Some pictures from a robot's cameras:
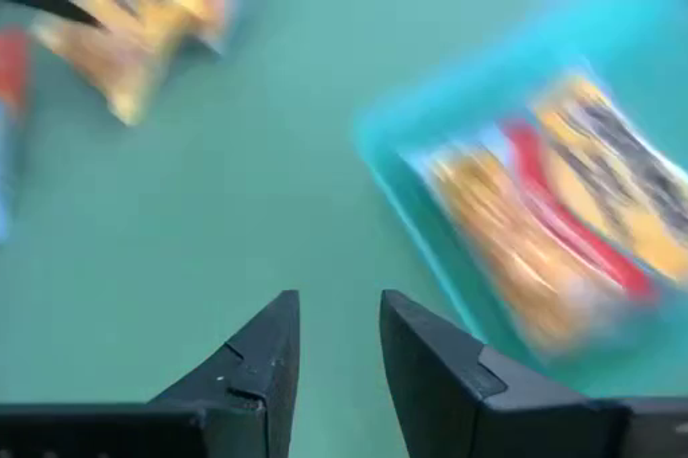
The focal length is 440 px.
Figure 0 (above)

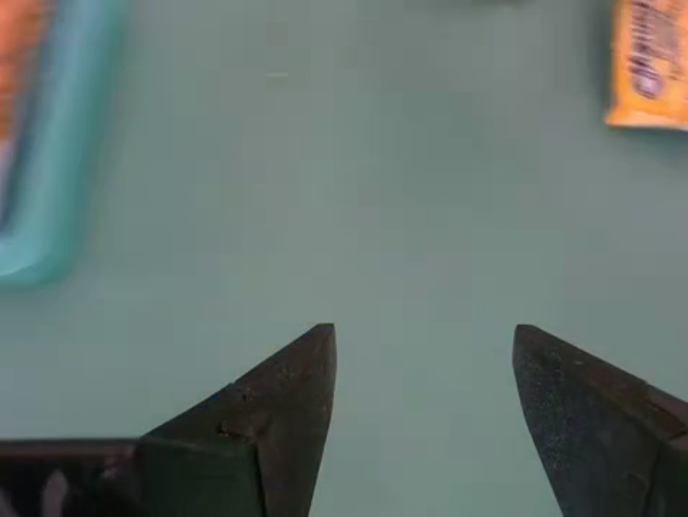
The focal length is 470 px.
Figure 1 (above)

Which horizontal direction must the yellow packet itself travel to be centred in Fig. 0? left
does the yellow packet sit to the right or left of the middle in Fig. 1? right
